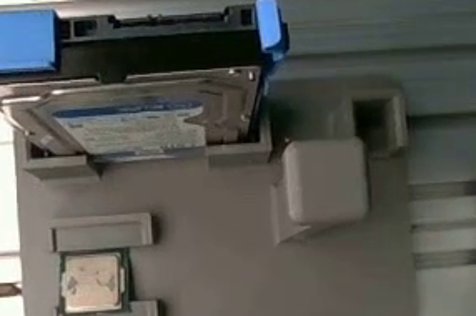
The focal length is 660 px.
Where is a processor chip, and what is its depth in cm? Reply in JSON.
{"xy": [90, 278], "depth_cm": 35.6}
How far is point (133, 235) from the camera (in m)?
0.356
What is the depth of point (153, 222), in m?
0.365
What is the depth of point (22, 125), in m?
0.270
